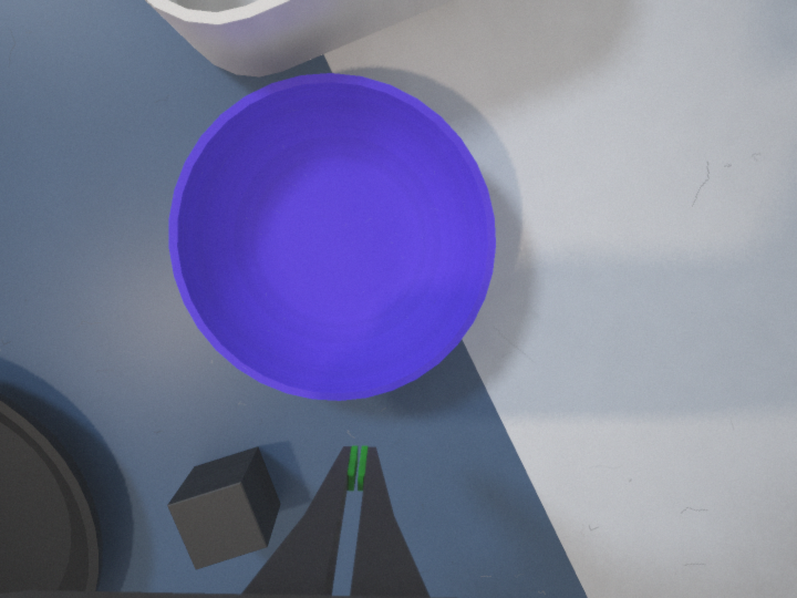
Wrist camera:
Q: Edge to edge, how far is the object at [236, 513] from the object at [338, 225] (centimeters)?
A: 4
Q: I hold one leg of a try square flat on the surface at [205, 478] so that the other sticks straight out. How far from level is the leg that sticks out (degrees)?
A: 0
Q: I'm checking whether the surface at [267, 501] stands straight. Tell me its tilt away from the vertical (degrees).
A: 0
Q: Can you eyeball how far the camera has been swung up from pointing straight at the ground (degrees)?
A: 10
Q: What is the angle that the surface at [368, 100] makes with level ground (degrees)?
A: 60
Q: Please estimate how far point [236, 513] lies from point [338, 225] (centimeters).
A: 12
